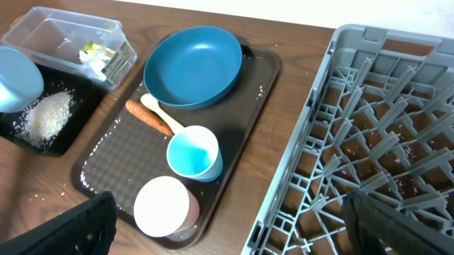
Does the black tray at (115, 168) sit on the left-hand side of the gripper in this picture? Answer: yes
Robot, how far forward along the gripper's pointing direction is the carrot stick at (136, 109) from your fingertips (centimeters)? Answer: around 35.9 centimeters
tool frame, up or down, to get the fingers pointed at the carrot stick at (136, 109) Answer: down
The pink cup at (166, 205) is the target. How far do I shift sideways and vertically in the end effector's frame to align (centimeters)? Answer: 7.9 centimeters to the left / 15.0 centimeters down
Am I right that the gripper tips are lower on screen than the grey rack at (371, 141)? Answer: yes
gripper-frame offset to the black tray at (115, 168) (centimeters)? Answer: 21.1 centimeters to the left / 18.5 centimeters down / 29.3 centimeters forward
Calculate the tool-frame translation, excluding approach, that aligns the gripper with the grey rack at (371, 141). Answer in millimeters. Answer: 226 millimeters to the right / 97 millimeters down
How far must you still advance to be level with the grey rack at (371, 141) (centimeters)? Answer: around 24.4 centimeters
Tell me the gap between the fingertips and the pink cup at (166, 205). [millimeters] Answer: around 234 millimeters
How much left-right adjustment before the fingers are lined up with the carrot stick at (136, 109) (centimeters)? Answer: 17.9 centimeters to the left
